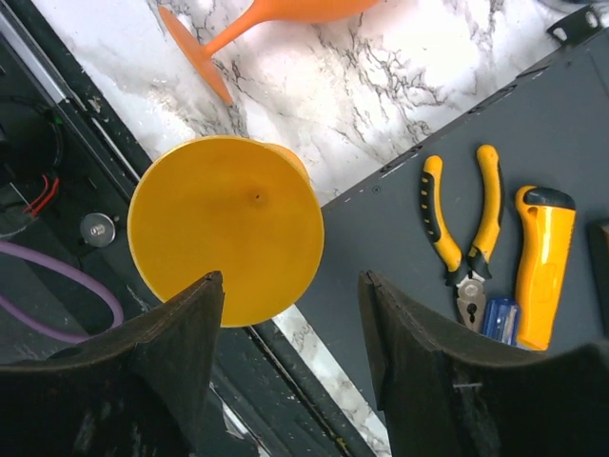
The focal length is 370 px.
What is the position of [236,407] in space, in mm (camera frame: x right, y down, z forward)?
(-70, 173, 364)

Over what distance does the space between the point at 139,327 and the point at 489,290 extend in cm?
26.6

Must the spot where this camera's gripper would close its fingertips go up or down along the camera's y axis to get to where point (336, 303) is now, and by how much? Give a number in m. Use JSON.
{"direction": "down", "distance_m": 0.037}

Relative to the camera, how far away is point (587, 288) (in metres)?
0.285

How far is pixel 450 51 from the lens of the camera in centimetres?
29.2

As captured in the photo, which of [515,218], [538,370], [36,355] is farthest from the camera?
[36,355]

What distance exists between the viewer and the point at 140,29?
29.1 cm

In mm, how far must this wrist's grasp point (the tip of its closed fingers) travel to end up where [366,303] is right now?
34

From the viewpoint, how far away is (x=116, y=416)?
0.065 m

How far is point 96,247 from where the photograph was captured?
0.326 meters

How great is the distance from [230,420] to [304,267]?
26.6 centimetres

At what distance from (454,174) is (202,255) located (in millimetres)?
185

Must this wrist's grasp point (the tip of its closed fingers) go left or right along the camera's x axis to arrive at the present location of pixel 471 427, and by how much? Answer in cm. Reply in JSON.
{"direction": "right", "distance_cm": 3.0}

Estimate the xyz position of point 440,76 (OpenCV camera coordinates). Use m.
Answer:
(0.106, -0.124, 0.296)

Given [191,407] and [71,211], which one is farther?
[71,211]

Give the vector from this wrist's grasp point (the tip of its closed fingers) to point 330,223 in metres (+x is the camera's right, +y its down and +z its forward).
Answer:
(0.023, -0.025, 0.130)

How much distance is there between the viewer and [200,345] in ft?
0.366

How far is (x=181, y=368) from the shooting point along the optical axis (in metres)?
0.095

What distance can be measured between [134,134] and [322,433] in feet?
1.084

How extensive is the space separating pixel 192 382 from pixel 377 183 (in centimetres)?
20.3

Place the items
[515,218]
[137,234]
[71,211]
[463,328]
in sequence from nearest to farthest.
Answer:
[463,328] → [137,234] → [515,218] → [71,211]

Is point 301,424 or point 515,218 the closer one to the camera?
point 515,218

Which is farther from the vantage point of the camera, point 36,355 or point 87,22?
point 36,355

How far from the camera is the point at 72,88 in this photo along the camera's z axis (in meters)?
0.305

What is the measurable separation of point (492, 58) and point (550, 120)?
72mm

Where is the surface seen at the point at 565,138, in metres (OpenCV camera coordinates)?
(0.184, -0.066, 0.262)

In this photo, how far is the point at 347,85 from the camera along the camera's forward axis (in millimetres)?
299
